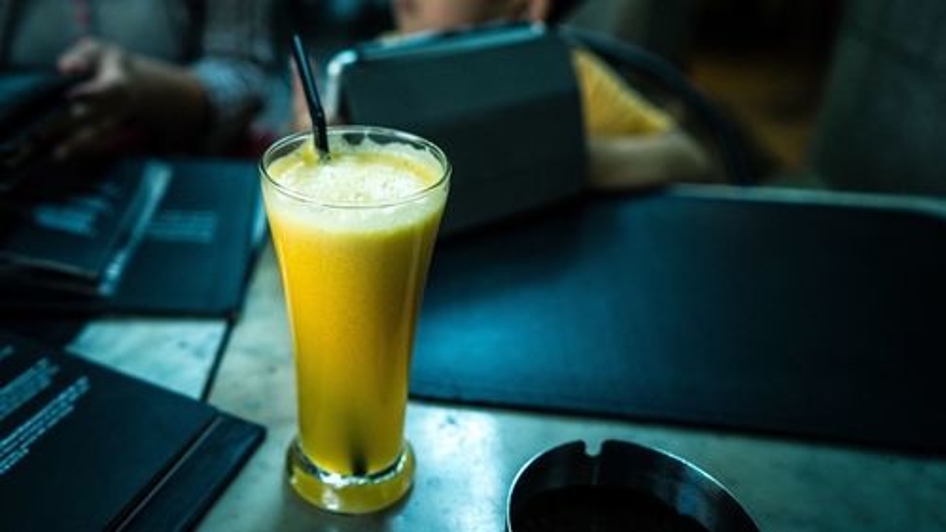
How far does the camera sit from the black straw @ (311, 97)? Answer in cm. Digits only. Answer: 51.5
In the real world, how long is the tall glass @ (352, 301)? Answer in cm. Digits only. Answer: 16.3
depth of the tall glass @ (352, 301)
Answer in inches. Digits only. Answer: 19.8
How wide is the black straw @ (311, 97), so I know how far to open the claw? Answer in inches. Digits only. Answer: 0.2
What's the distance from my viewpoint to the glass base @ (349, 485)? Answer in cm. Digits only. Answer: 53.8
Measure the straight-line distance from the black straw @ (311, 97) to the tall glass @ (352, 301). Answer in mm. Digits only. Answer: 90
